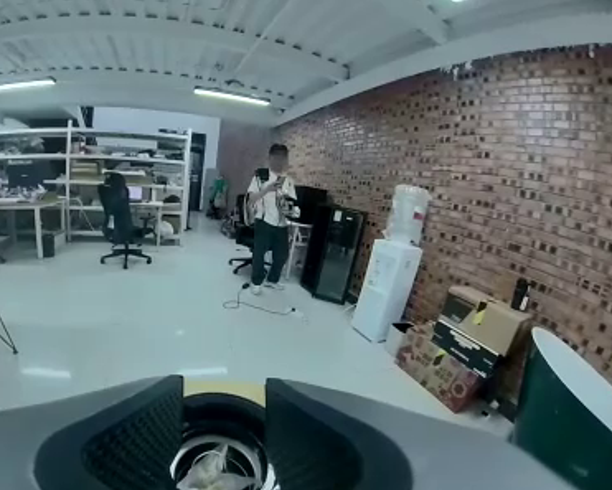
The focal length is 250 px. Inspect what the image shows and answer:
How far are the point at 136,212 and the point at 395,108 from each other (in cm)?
374.0

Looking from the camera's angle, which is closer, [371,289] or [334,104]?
[371,289]

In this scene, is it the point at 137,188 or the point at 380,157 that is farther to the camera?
the point at 137,188

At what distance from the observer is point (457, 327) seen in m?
1.537

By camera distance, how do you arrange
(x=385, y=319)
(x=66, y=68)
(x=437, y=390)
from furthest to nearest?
1. (x=66, y=68)
2. (x=385, y=319)
3. (x=437, y=390)

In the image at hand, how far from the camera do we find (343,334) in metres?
2.115

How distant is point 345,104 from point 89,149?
396.5 centimetres

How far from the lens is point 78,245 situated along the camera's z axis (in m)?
2.795

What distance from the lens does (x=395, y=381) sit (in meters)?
1.611

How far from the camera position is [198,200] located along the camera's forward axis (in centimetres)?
519.7

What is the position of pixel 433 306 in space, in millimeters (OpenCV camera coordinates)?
(1082, 484, 2079)

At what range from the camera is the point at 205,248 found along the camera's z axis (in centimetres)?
390.9

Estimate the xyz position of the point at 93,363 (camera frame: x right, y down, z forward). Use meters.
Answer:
(-1.205, 0.703, 1.003)

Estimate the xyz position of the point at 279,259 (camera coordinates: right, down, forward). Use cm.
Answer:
(-28.1, 16.0, 272.6)

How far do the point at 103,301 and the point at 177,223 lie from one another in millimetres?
2615

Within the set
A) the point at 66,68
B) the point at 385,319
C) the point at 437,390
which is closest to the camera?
the point at 437,390

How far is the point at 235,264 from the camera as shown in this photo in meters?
3.333

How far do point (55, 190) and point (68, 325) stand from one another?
3.269 meters

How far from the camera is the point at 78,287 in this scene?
5.644 ft

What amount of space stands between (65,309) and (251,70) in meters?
3.944

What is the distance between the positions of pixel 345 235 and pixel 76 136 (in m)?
4.434

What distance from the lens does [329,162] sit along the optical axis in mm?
3396
